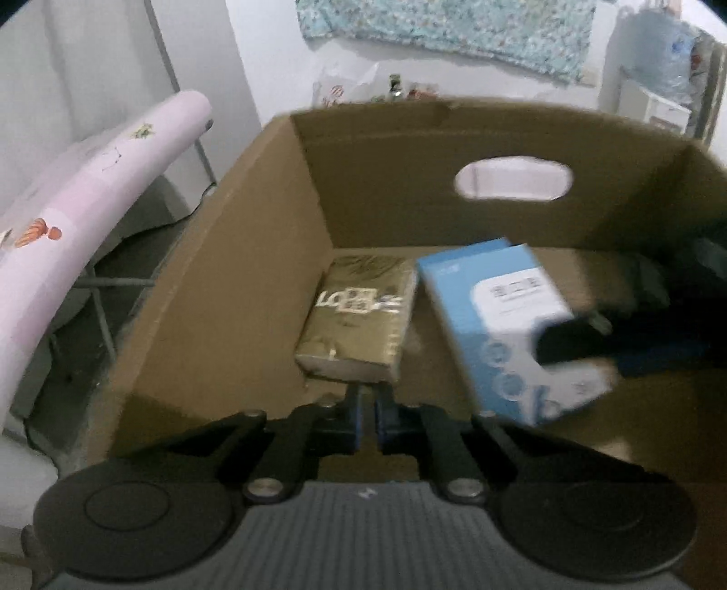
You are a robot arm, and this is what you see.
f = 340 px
How much distance separates the camera from pixel (161, 215) (centimetres)? A rough figure will do.
~102 cm
How far off is pixel (176, 211) from whoever took this picture (centimetres)? A rough figure will do.
~104 cm
In this image, which is closer: pixel (147, 163) or pixel (419, 39)?
pixel (147, 163)
depth of pixel (526, 59)
I need it in centimetres. A rough figure will do.
~99 cm
